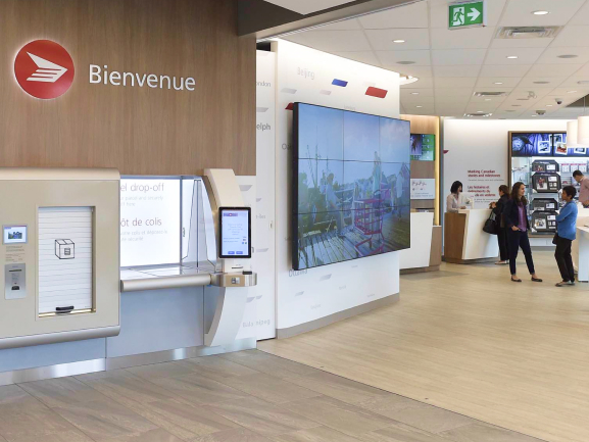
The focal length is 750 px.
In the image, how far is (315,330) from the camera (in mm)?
7651

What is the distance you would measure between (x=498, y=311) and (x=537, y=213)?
8.40 metres

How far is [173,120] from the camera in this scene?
248 inches

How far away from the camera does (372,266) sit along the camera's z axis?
8.82 meters

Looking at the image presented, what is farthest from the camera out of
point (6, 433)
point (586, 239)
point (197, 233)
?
point (586, 239)

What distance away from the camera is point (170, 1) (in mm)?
6246

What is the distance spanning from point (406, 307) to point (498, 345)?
2232 mm

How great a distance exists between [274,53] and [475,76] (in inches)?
135

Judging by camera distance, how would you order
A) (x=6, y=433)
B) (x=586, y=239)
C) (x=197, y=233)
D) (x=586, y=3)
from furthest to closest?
(x=586, y=239) → (x=197, y=233) → (x=586, y=3) → (x=6, y=433)

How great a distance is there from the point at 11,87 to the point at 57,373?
2130 millimetres

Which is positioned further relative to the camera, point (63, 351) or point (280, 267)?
point (280, 267)

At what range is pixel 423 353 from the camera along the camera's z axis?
655 centimetres

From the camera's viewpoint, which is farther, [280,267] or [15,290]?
[280,267]

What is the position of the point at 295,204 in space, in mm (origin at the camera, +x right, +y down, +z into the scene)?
(15, -158, 7184)

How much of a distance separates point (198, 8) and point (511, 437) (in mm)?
4224

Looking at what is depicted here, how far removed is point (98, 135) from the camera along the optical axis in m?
5.93

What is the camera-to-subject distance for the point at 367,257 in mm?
8648

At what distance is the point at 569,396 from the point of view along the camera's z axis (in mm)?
5201

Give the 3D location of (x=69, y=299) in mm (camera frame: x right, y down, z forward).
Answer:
(-1628, 566, 5657)

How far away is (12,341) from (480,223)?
9797mm

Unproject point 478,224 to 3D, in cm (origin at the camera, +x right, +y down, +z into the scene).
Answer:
(334, 6, 1355)

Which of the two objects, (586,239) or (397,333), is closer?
(397,333)

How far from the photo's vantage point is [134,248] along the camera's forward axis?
6339 mm
